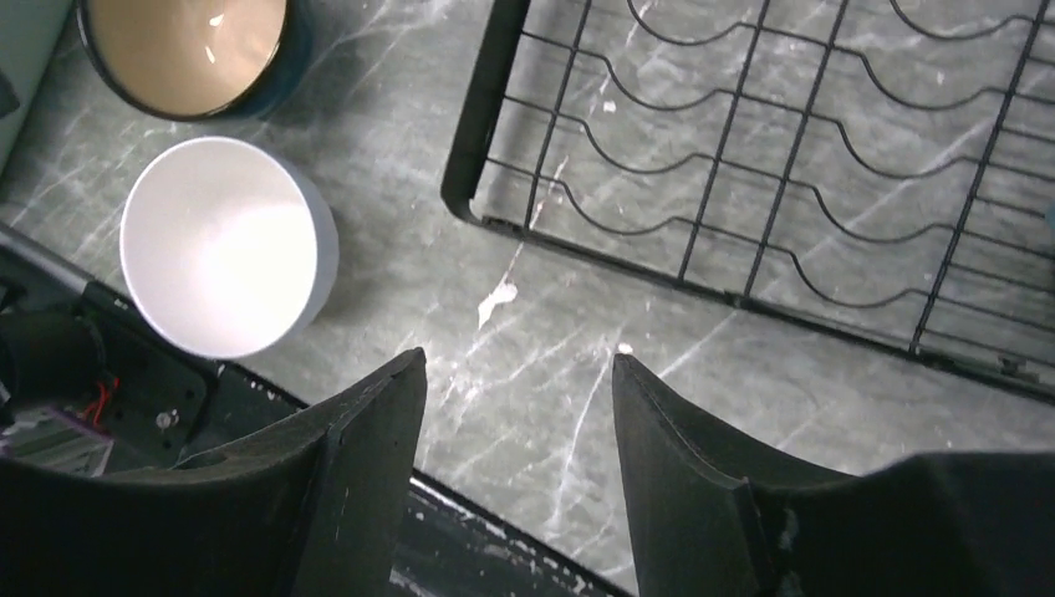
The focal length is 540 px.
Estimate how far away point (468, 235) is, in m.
0.332
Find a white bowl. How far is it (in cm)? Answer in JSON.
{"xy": [229, 230], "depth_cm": 33.6}
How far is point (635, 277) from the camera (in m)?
0.320
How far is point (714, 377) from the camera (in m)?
0.318
